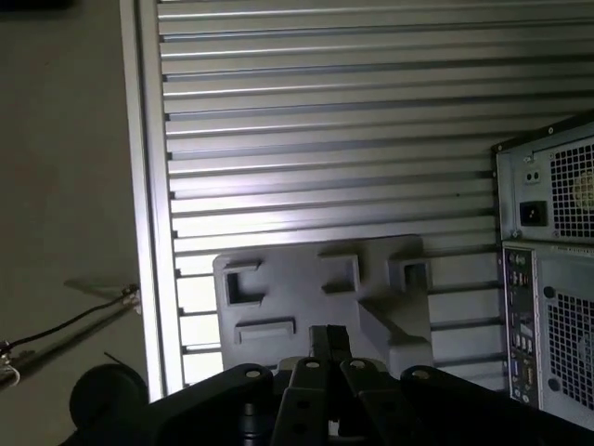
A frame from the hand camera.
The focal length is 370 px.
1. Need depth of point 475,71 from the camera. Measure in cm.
Its depth is about 38.6 centimeters.
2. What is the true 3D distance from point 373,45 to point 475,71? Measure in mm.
Roughly 112 millimeters.
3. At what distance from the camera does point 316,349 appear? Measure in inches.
The depth is 5.5 inches.
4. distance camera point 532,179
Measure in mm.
It's 349 millimeters away.
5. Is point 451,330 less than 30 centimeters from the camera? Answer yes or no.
no
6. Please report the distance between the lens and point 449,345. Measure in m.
Estimated at 0.390 meters.
